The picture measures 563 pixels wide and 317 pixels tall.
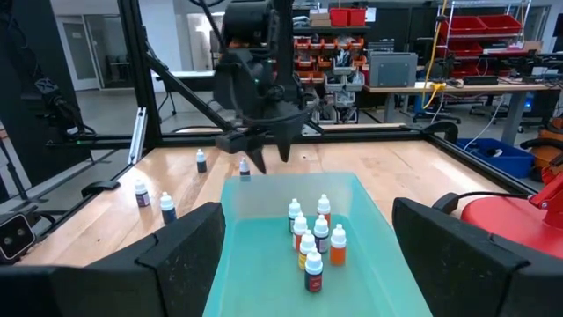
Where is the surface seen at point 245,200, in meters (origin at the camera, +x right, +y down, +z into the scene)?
(-0.053, 0.059, 0.411)

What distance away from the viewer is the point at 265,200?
41.3 centimetres

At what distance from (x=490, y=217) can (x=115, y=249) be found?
0.483 m

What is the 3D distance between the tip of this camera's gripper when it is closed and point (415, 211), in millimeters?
37

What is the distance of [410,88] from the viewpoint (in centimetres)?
209.5

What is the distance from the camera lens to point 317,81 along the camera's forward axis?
2.173 m

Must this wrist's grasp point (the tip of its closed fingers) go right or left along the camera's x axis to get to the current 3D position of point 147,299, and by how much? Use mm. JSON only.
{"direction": "left", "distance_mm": 37}

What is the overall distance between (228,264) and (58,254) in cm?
22.3

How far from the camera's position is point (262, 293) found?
0.971 ft

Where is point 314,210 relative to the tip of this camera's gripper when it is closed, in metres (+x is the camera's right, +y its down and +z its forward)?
(0.037, 0.057, 0.316)

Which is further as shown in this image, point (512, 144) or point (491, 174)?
point (512, 144)

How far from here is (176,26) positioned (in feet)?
13.851

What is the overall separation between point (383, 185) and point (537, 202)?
22.0cm

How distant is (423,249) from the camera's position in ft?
0.281

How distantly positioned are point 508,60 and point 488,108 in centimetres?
75.2

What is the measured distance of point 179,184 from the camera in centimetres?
54.0

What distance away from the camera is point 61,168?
8.031 ft

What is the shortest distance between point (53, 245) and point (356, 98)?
214.9 centimetres

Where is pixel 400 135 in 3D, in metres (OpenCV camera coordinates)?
(0.307, -0.063, 0.739)

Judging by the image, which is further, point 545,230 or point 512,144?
point 512,144

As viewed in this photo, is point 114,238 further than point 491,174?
No

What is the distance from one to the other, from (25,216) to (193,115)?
3.286 metres

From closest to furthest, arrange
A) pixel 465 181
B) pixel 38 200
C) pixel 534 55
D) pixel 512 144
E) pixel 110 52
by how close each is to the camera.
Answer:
1. pixel 465 181
2. pixel 38 200
3. pixel 512 144
4. pixel 534 55
5. pixel 110 52

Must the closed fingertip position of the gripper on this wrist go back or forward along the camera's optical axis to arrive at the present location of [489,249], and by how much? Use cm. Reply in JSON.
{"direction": "back", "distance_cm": 4.5}

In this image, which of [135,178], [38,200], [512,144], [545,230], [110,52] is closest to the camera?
[545,230]

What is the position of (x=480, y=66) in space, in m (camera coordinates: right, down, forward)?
(2.419, -1.136, 3.435)

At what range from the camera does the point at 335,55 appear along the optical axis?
2.114m
